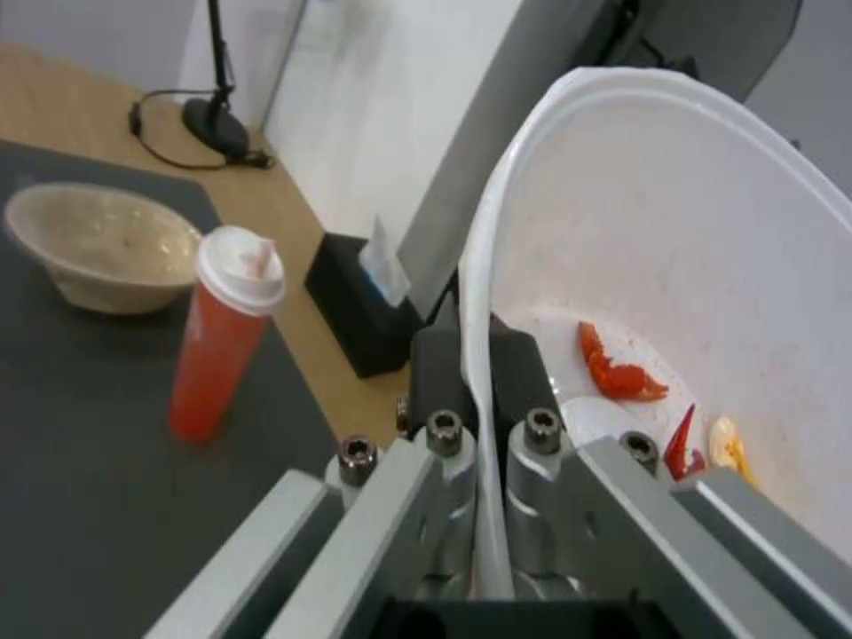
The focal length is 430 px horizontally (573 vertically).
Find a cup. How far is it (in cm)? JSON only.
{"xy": [238, 291], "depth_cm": 40.8}
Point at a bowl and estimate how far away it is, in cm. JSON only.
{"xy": [116, 251], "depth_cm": 56.6}
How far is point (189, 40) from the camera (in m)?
1.323
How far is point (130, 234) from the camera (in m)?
0.583
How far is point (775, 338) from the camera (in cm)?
19.8
